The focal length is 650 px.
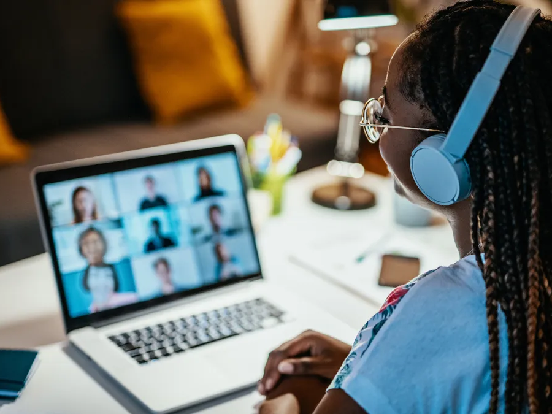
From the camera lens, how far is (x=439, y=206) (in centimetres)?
75

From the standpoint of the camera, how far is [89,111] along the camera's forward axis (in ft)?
8.29

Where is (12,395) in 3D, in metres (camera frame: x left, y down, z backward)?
(0.34, 0.24, -0.84)

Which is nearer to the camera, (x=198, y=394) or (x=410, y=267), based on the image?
(x=198, y=394)

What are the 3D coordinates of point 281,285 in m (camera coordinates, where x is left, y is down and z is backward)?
(-0.01, 0.14, -1.18)

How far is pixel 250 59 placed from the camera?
303 centimetres

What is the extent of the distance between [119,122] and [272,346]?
1834 mm

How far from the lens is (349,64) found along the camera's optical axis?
163 cm

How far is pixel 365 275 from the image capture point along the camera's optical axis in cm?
121

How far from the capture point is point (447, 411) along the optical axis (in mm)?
616

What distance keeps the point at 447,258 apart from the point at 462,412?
68 centimetres

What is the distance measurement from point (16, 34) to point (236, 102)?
2.90 feet

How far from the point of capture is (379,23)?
5.15 ft

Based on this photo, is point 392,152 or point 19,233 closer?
point 392,152

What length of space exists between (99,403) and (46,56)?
183 centimetres

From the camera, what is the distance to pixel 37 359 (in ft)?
3.03

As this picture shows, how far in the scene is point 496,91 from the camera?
60 centimetres

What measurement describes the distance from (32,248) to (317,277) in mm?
1010

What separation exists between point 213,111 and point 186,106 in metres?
0.16

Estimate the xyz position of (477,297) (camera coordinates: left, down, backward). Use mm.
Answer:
(-192, 87, -618)

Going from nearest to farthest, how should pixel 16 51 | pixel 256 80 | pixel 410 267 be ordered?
pixel 410 267 → pixel 16 51 → pixel 256 80

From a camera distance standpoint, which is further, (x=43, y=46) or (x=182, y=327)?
(x=43, y=46)

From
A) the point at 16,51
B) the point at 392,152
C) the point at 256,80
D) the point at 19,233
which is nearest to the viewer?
the point at 392,152
